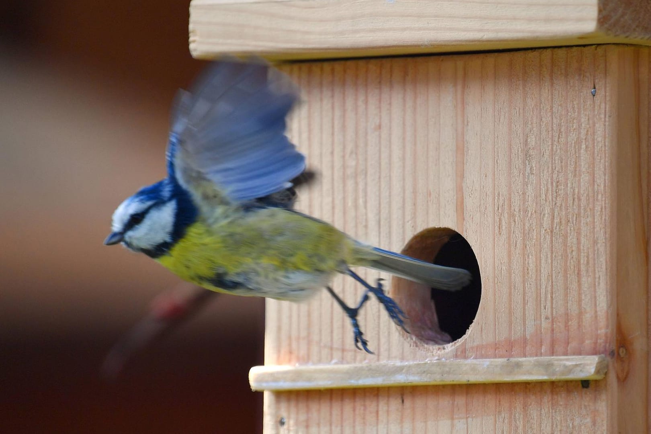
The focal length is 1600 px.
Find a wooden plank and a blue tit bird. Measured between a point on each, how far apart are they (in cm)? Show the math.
Wooden plank: at (428, 373), depth: about 52.5 cm
Blue tit bird: at (250, 202), depth: about 50.4 cm
Offset across the image: about 8.0 cm
Depth offset = 52.5 - 50.4 = 2.1 cm
Total distance = sqrt(offset across the image^2 + depth offset^2) = sqrt(8.0^2 + 2.1^2) = 8.3 cm
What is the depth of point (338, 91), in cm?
55.3
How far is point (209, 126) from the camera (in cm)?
47.1
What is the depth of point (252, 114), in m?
0.468
